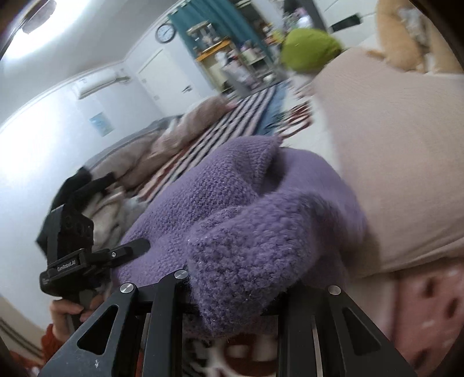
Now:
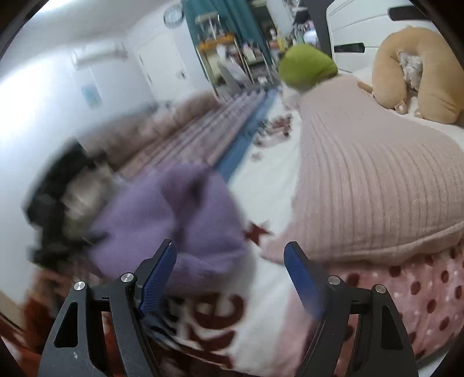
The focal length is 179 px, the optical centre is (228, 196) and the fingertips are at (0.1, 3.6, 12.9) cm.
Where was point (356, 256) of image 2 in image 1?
[435, 255]
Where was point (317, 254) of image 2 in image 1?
[393, 263]
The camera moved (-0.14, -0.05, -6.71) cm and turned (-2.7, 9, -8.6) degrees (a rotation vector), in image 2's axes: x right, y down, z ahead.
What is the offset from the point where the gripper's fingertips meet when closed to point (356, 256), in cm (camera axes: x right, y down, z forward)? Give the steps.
In image 1: (435, 255)
Lens distortion: too large to triangulate
Depth ≈ 14.4 cm
Right of the camera ≈ 13.5 cm
Down from the camera ≈ 6.2 cm
From the fingertips = (right, down, depth) − fingertips = (13.5, 6.2, 14.4) − (0.1, 3.6, 12.9) = (13.4, 2.6, 1.5) cm
Would closing now pinch that exact spot? no
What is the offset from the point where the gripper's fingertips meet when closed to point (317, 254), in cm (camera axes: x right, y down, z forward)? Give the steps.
In image 1: (393, 263)
Lens distortion: too large to triangulate
Depth ≈ 17.2 cm
Right of the camera ≈ 9.8 cm
Down from the camera ≈ 6.4 cm
From the fingertips = (right, down, depth) − fingertips = (9.8, 6.4, 17.2) − (0.1, 3.6, 12.9) = (9.7, 2.8, 4.3) cm
Would closing now pinch that exact spot? no
